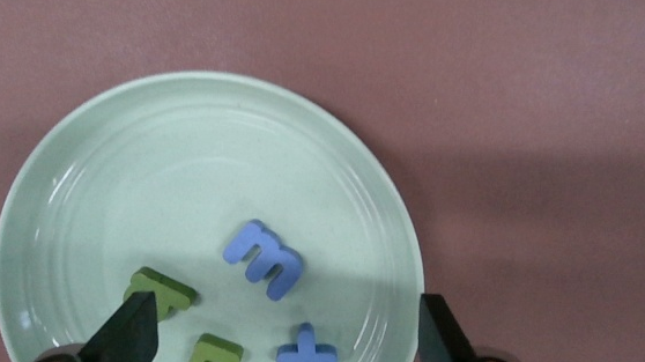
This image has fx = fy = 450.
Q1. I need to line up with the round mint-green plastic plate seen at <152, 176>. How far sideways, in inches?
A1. Left 2.8 in.

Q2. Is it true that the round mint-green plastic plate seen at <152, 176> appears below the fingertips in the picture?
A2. No.

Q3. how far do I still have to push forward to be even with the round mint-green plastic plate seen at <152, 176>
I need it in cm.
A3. 6.3 cm.

